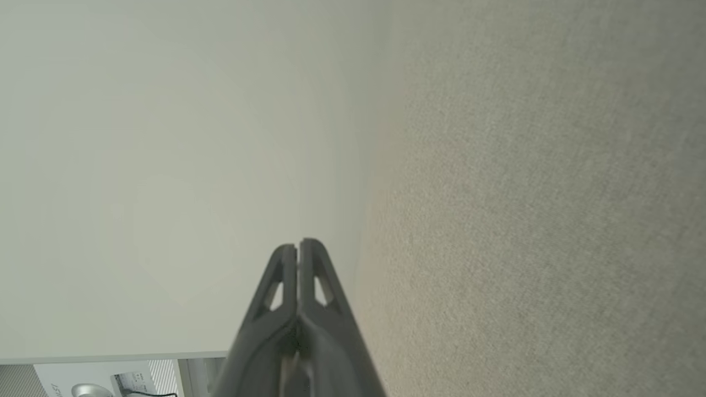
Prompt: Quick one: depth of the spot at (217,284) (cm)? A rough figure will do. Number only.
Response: 87

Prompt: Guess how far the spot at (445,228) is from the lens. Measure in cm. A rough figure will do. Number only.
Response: 28

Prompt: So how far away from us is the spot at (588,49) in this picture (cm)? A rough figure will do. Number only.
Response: 17

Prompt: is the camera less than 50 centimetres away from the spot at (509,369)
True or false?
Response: true

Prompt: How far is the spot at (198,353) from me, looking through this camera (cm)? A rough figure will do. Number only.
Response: 95

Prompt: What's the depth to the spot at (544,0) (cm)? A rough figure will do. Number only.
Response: 19

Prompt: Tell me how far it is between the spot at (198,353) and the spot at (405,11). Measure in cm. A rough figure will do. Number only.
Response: 89

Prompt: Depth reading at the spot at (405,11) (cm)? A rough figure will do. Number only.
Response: 36

